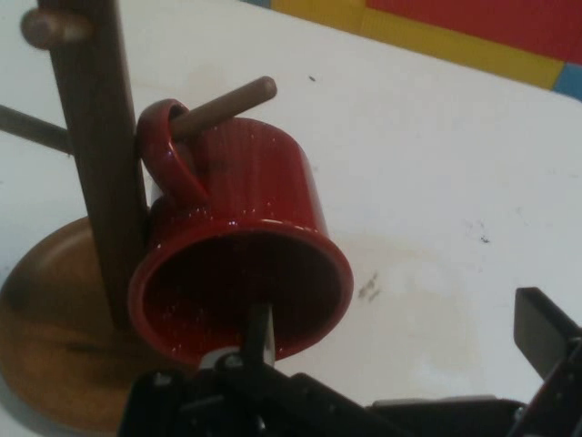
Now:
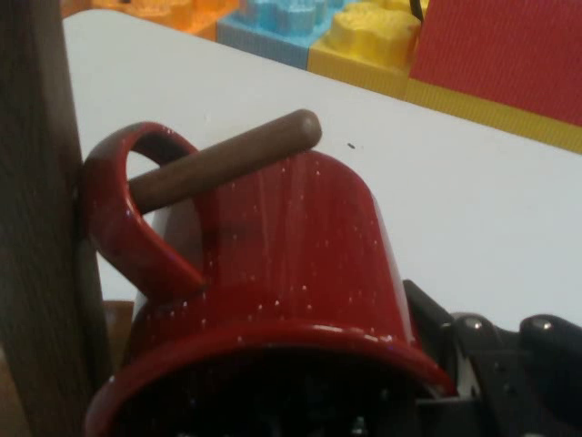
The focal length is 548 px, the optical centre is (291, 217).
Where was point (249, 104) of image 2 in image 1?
[222, 46]
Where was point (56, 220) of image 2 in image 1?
[128, 150]
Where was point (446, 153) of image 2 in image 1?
[390, 82]
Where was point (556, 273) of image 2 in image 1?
[470, 175]
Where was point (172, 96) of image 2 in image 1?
[155, 42]
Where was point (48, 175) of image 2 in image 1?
[124, 124]
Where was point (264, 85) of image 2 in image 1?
[234, 27]
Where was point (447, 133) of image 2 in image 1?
[392, 64]
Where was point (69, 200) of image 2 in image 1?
[133, 138]
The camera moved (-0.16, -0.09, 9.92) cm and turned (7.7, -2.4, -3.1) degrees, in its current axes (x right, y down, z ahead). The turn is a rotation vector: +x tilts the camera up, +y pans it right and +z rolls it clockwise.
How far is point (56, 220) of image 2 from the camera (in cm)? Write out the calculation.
Match in image 1: (128, 150)
Lens distortion: small
With the camera's turn undone = (128, 150) rotated by (-7.7, 2.4, 3.1) degrees = (156, 216)
Shift in x = 156 - 56 = 100 px
Pixels from centre = 156 - 291 = -135 px
Depth = (focal length * move right - pixels from centre * move ahead) / shift = (548 * (-0.16) - (-135) * 9.92) / 100 = (-87.68 - (-1339.2)) / 100 = 1251.52 / 100 = 12.5 cm
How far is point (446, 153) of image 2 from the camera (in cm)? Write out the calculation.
Match in image 1: (390, 82)
Lens distortion: small
With the camera's turn undone = (390, 82) rotated by (-7.7, 2.4, 3.1) degrees = (416, 163)
Shift in x = 416 - 446 = -30 px
Pixels from centre = 416 - 291 = 125 px
Depth = (focal length * move right - pixels from centre * move ahead) / shift = (548 * (-0.16) - 125 * 9.92) / (-30) = (-87.68 - 1240) / (-30) = -1327.68 / (-30) = 44.3 cm
